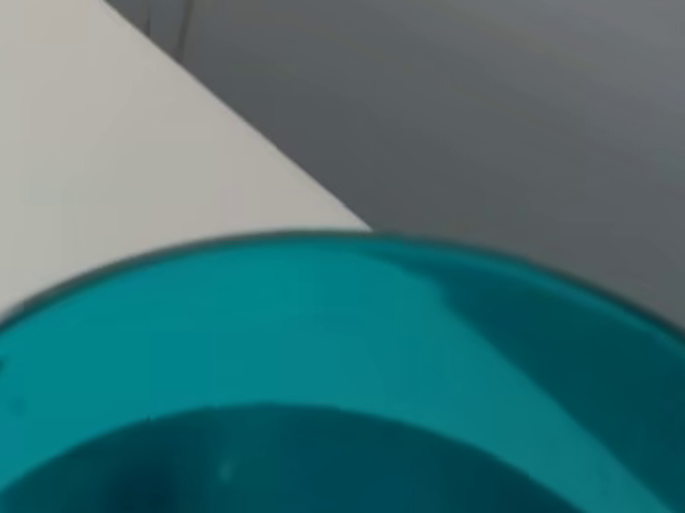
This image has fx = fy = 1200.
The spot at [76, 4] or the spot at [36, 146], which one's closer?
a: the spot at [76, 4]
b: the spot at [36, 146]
b
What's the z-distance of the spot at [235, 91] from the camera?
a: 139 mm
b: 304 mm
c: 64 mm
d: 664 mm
d
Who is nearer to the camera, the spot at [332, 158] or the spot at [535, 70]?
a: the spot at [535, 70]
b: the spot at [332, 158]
a
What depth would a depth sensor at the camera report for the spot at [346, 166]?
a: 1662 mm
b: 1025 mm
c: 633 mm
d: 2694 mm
c
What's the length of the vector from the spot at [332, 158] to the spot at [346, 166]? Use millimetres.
9 mm
